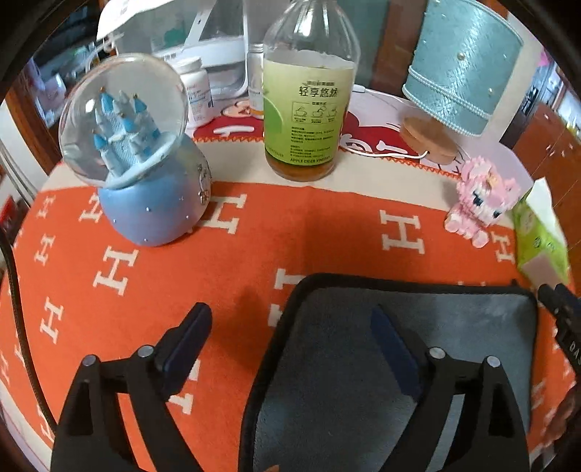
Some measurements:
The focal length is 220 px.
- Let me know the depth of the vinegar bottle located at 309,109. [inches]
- That's 5.5 in.
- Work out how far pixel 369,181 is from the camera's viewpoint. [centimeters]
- Roughly 22.1 cm.
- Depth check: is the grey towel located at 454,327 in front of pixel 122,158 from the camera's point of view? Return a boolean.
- false
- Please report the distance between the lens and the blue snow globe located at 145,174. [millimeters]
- I'd estimate 122 mm.
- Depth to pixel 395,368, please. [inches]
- 3.1 in.
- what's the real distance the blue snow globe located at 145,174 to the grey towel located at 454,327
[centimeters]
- 26.0 cm
